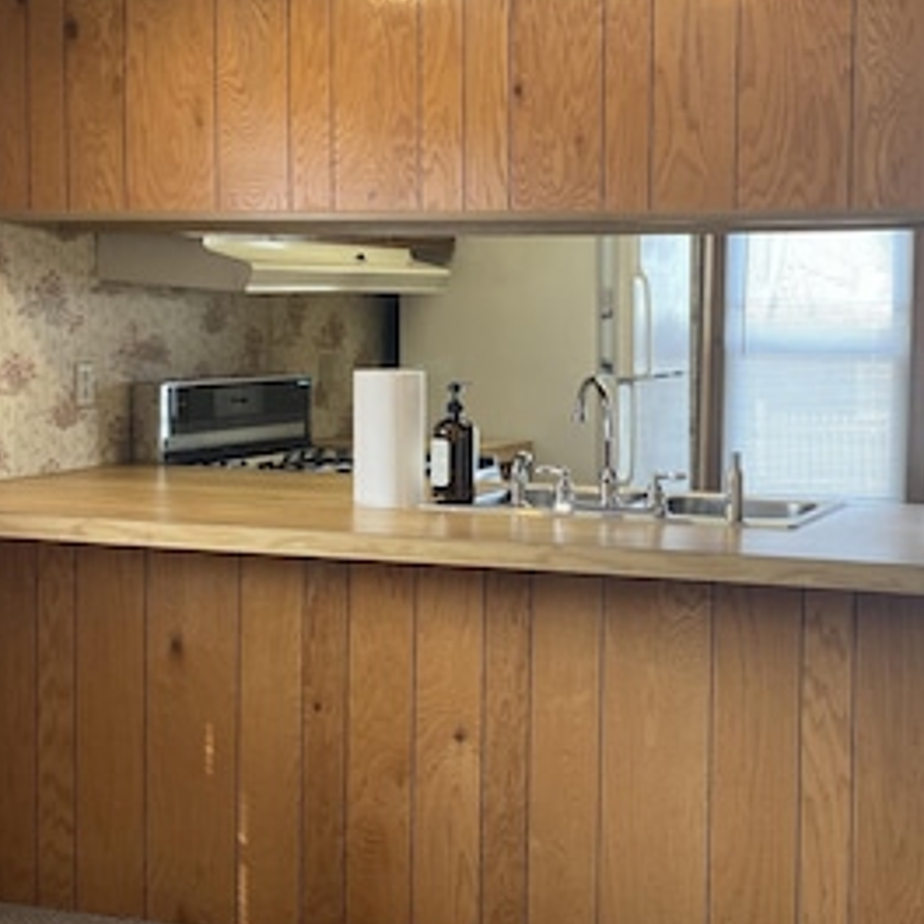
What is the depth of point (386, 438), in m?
3.490
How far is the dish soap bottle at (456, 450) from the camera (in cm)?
360.5
